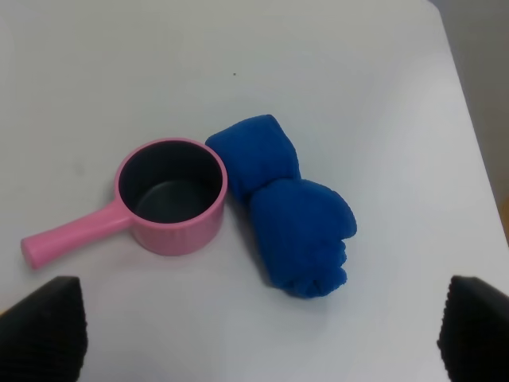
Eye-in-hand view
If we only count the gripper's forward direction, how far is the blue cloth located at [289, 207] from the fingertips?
22.6cm
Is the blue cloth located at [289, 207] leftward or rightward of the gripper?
right
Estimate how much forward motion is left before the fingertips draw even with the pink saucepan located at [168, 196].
29.0cm
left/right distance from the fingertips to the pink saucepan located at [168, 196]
7.0cm to the left
